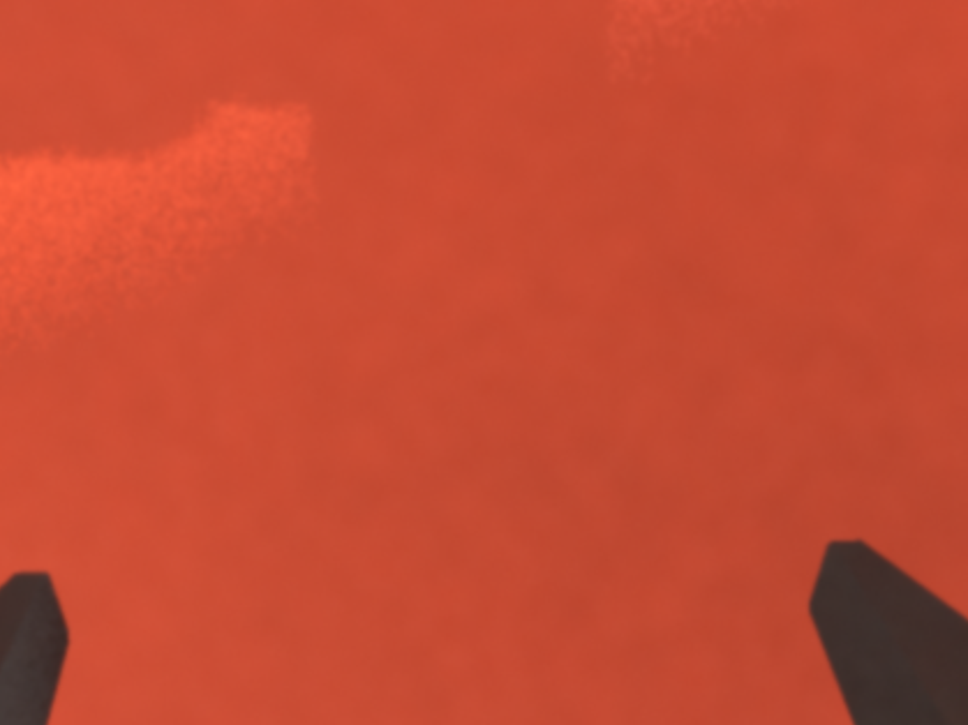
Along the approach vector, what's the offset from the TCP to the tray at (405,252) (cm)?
Approximately 2.8 cm

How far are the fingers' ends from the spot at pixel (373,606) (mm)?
Approximately 48 mm

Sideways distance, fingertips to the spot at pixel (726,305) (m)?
Right: 0.039 m

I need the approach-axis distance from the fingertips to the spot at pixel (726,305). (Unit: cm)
Approximately 2.6 cm

